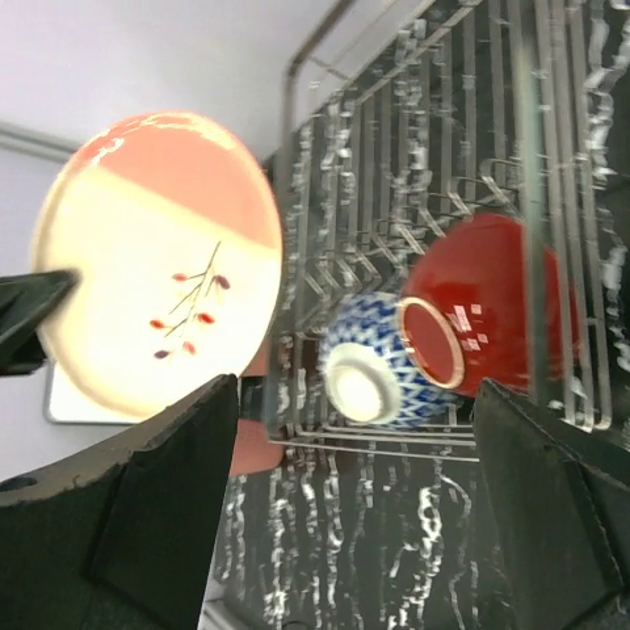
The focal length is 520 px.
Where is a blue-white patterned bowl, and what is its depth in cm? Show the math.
Position in the image: (376, 386)
Edges: (338, 307), (410, 426)
Span in pixels = √((410 − 338)² + (426 − 307)²) = 139 px
True span ≈ 10.5 cm
Depth = focal length × true span ÷ span in pixels = 520 × 10.5 ÷ 139 = 39.3 cm
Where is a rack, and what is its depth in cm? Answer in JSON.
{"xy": [463, 121], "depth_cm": 47.4}
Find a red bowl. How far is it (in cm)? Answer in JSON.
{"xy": [463, 305], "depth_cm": 28.0}
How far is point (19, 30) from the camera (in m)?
0.576
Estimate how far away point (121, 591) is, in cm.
7.8
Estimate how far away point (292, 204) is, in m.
0.772
